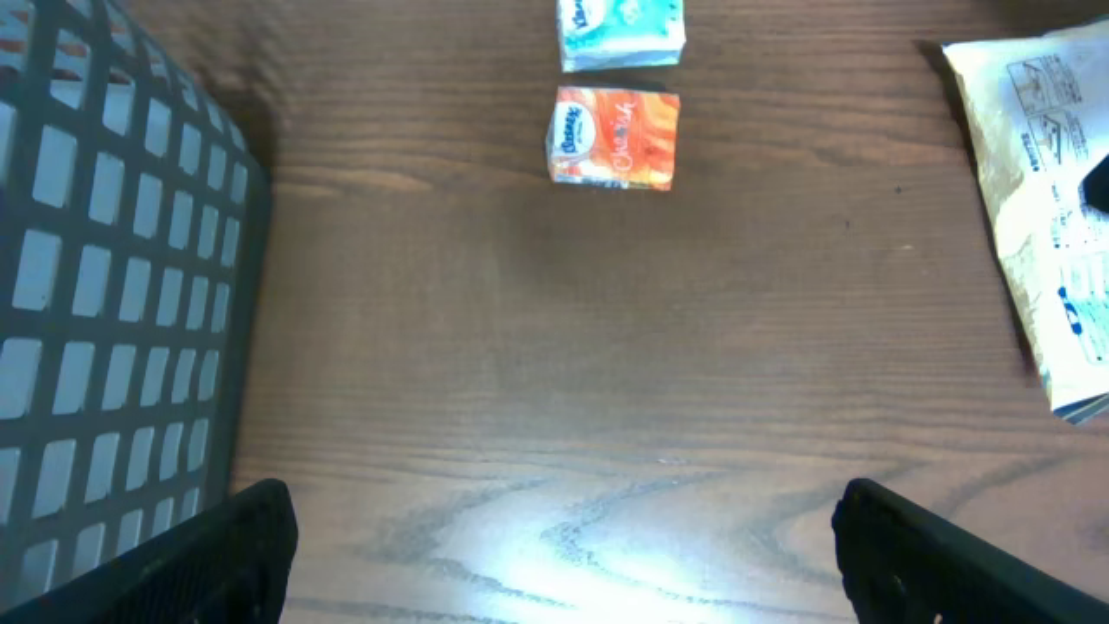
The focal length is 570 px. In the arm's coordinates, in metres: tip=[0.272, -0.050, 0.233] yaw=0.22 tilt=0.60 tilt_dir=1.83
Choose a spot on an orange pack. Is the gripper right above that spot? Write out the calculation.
Orange pack: pixel (614, 127)
Spot straight below the gripper: (567, 428)
Gap right in the image ≈ 0.028 m
Gap up in the image ≈ 0.174 m
Image right, in the arm's axes = (cos(yaw), sin(yaw)) = (cos(0.22), sin(0.22)) = (0.976, 0.218)
Image up, in the arm's axes = (-sin(yaw), cos(yaw)) = (-0.218, 0.976)
Move = gap right × image right + gap up × image up = 0.028 × (0.976, 0.218) + 0.174 × (-0.218, 0.976) = (-0.011, 0.176) m
Target = tip + move = (0.272, -0.050) + (-0.011, 0.176) = (0.261, 0.126) m
Distance to move = √((-0.011)² + 0.176²) = 0.176 m
Lined up (within 0.02 m)? 0.176 ≥ 0.02, so no
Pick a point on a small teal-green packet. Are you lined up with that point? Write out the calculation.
Small teal-green packet: pixel (617, 33)
Spot straight below the gripper: (567, 428)
Gap right in the image ≈ 0.030 m
Gap up in the image ≈ 0.232 m
Image right, in the arm's axes = (cos(yaw), sin(yaw)) = (cos(0.22), sin(0.22)) = (0.976, 0.218)
Image up, in the arm's axes = (-sin(yaw), cos(yaw)) = (-0.218, 0.976)
Move = gap right × image right + gap up × image up = 0.030 × (0.976, 0.218) + 0.232 × (-0.218, 0.976) = (-0.021, 0.233) m
Target = tip + move = (0.272, -0.050) + (-0.021, 0.233) = (0.251, 0.183) m
Distance to move = √((-0.021)² + 0.233²) = 0.234 m
Lined up (within 0.02 m)? 0.234 ≥ 0.02, so no
